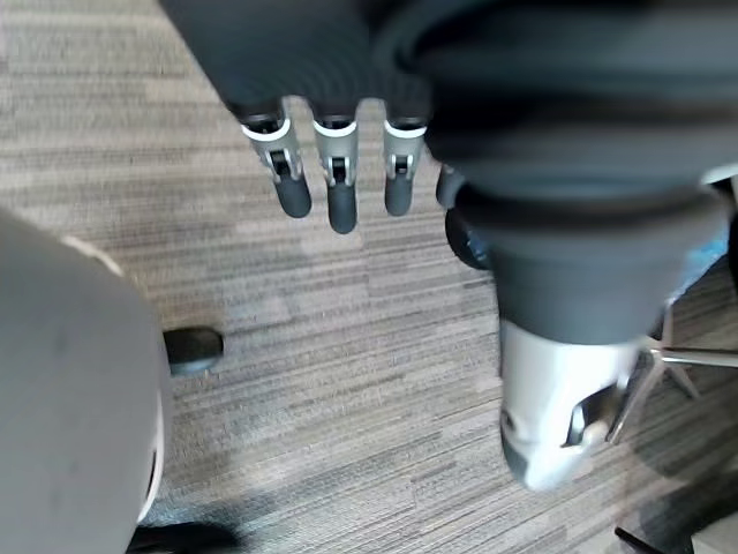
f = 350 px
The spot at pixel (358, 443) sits 601 millimeters from the camera.
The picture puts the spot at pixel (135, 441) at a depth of 187 millimeters.
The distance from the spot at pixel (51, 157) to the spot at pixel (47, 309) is 486 millimeters.
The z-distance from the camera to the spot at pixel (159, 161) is 518 millimeters.
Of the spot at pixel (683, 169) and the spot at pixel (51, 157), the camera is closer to the spot at pixel (683, 169).
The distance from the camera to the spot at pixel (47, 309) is 145 millimeters.
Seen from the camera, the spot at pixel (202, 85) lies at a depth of 550 millimeters.
